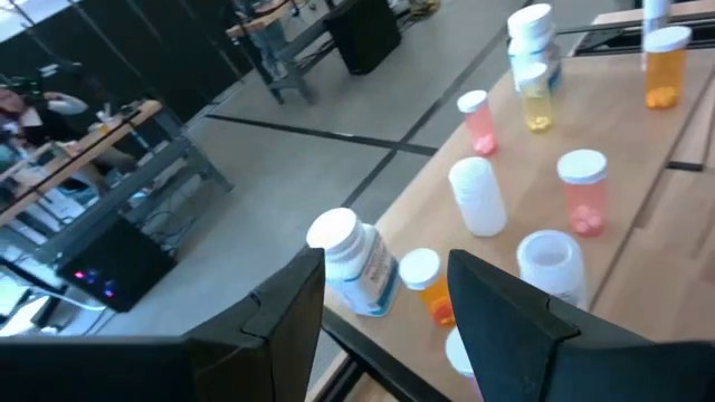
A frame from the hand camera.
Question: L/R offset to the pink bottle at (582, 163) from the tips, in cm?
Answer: 13.3 cm right

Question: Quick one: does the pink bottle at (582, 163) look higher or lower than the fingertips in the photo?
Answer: higher

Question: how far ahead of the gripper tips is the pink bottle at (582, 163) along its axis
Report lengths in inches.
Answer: 5.1 in

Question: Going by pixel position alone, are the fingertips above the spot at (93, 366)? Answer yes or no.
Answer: yes

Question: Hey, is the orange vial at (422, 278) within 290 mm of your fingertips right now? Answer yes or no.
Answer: yes

